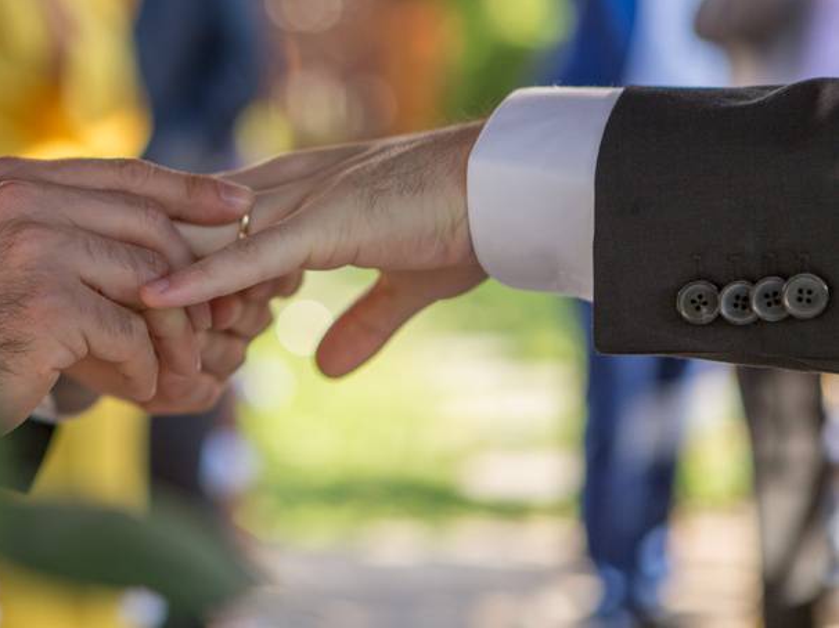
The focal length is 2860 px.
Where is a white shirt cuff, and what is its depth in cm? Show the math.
Pixel: (539, 190)
Edge pixels: (528, 287), (553, 90)
Apparent size = sqrt((553 - 528)**2 + (287 - 90)**2) = 199 px
Real size ~ 8.5 cm
Depth = focal length * real size / apparent size = 2860 * 8.5 / 199 = 122.2 cm
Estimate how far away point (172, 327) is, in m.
1.223
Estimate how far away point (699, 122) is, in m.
1.162
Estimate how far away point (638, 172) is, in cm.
116.2
